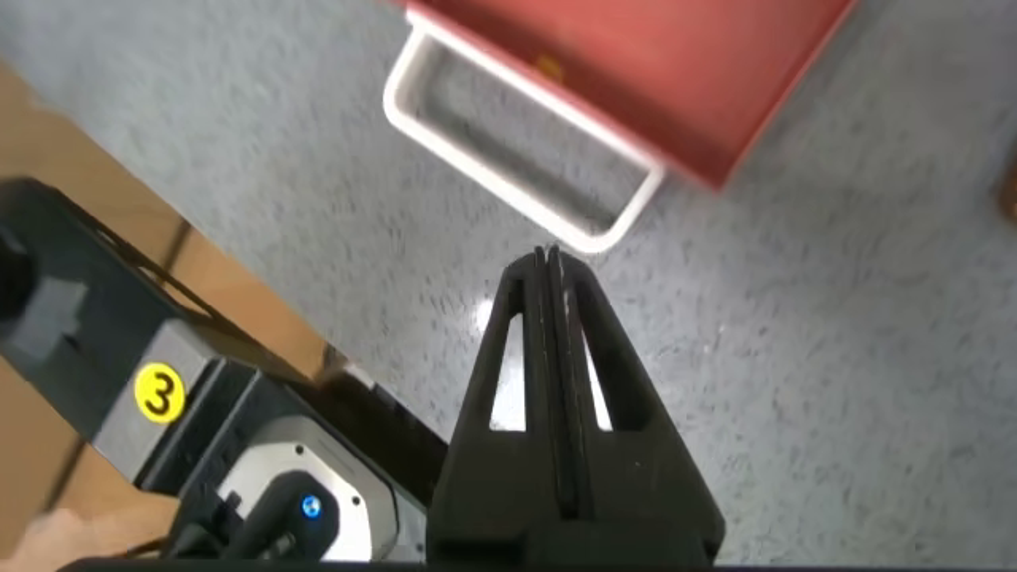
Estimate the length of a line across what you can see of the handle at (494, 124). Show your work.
Physical size ≈ 15.1 cm
Edges: (396, 61), (636, 217)
Size in pixels = √((636 - 396)² + (217 - 61)²) = 286 px
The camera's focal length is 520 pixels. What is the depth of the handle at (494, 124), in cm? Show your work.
Depth = focal length × physical size / size in pixels = 520 × 15.1 / 286 = 27.5 cm
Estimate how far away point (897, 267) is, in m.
0.25
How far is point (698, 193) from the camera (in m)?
0.27
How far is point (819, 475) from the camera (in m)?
0.27
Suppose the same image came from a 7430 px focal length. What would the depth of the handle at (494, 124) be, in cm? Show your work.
Depth = focal length × physical size / size in pixels = 7430 × 15.1 / 286 = 392.3 cm
